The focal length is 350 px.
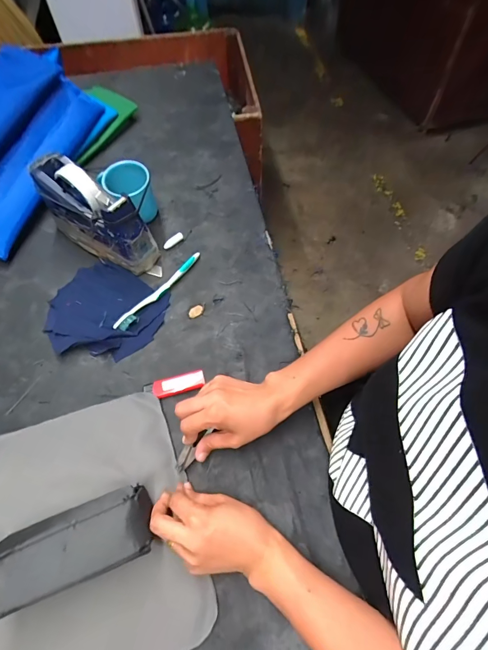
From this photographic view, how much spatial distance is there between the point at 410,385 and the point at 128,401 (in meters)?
0.338

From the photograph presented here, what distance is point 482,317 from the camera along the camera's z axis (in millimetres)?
215

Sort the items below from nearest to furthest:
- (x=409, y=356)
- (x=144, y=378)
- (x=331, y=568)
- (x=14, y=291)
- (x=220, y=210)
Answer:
(x=409, y=356) → (x=331, y=568) → (x=144, y=378) → (x=14, y=291) → (x=220, y=210)

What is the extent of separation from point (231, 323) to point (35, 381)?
0.926ft

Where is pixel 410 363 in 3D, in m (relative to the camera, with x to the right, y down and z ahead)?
(0.119, 0.028, 0.254)

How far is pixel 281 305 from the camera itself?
540 millimetres

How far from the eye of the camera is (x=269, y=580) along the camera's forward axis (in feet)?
1.103

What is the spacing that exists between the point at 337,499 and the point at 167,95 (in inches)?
36.36

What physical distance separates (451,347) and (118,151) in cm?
74.9

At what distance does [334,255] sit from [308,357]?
1.375 metres

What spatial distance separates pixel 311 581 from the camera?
12.87 inches

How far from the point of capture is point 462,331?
22.4 cm

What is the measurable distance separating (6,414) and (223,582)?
341 mm

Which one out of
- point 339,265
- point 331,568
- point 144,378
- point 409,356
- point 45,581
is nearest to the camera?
point 409,356

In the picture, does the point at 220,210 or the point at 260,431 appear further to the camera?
the point at 220,210

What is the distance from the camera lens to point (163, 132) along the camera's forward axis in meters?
0.756

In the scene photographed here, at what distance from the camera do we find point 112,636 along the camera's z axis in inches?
13.42

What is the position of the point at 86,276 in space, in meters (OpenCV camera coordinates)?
(-0.251, -0.077, 0.566)

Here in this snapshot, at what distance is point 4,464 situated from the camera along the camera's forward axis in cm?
39.7

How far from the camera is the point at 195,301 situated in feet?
1.780

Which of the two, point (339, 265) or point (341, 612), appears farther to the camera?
point (339, 265)

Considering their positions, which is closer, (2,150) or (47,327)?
(47,327)

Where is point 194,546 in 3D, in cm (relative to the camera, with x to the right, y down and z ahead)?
(-4.7, 20.7, 33.1)
